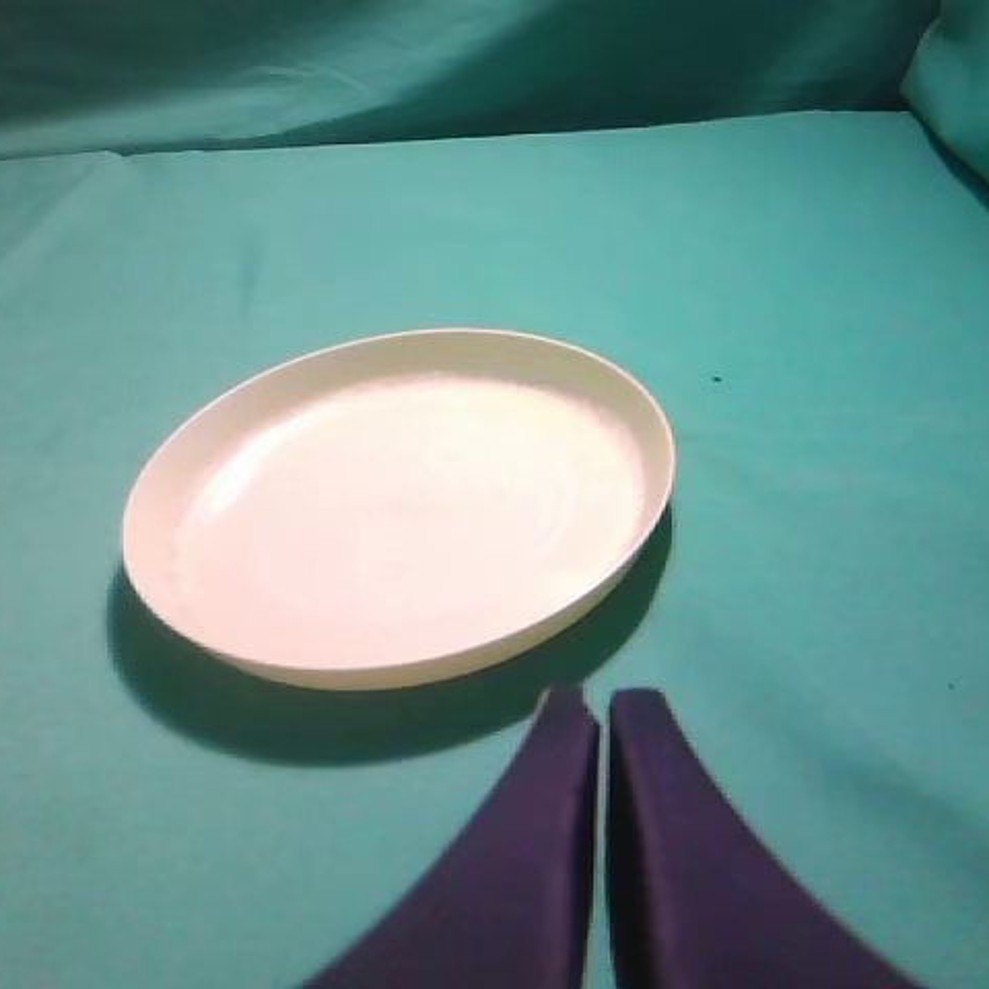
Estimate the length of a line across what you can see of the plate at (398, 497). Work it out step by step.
Actual span ~ 17.3 cm
Edge pixels: (121, 554), (675, 467)
Span in the image = sqrt((675 - 121)**2 + (554 - 467)**2) = 561 px
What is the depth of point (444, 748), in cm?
27.8
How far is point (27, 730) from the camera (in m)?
0.292
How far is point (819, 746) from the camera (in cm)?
27.1
